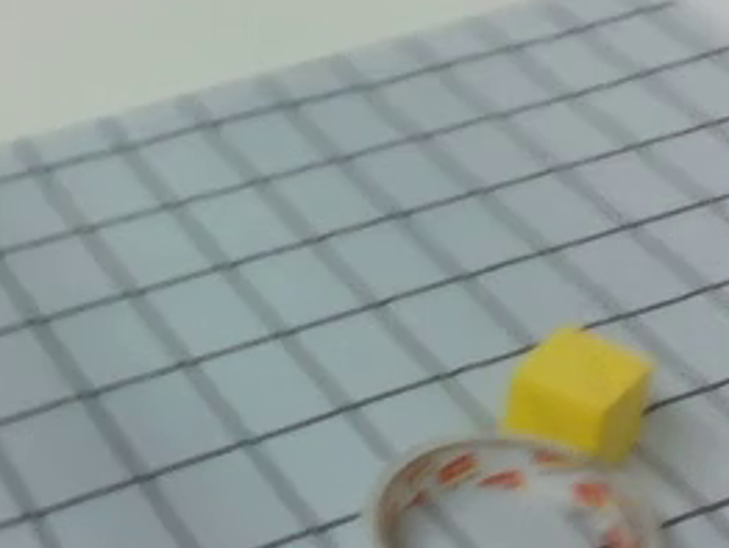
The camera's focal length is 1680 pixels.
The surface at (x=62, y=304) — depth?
About 626 millimeters

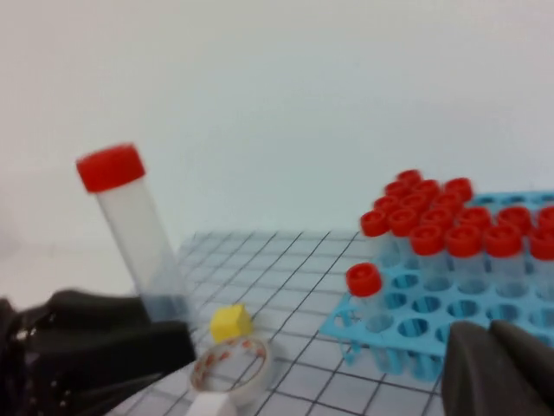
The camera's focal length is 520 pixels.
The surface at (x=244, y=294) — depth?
About 669 millimeters

